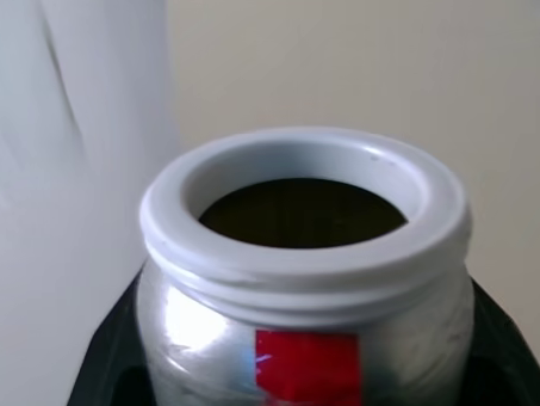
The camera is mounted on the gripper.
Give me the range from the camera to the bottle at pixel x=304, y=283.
about 6.3 cm
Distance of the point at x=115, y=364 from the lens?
about 7.5 cm
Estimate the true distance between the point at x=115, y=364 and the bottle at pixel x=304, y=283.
about 3.6 cm
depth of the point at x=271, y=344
about 6.7 cm
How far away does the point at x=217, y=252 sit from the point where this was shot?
about 6.7 cm
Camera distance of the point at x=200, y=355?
about 7.1 cm
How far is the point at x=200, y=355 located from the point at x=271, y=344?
about 1.2 cm
